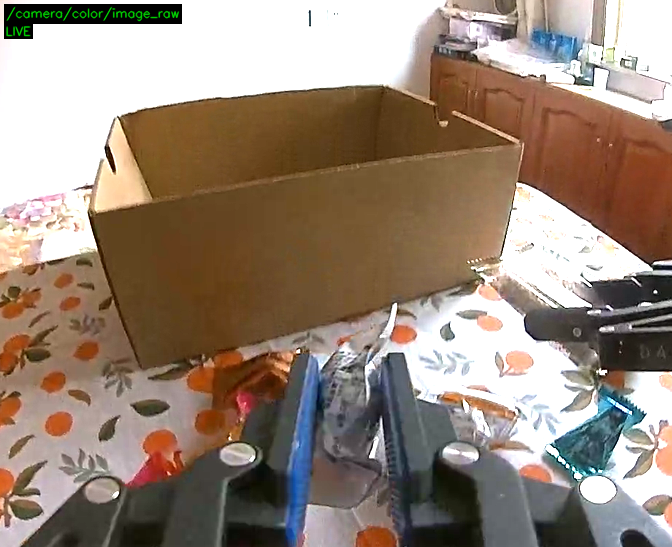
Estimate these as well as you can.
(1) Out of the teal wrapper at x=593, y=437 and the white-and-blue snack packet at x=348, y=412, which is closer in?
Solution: the white-and-blue snack packet
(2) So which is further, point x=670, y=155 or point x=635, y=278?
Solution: point x=670, y=155
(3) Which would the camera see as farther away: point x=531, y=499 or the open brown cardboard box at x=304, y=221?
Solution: the open brown cardboard box at x=304, y=221
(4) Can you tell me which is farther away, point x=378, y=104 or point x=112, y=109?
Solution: point x=112, y=109
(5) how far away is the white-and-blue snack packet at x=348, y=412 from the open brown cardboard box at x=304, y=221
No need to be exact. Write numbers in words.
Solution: seventeen centimetres
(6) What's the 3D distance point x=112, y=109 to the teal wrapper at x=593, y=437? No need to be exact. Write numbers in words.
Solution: two hundred five centimetres
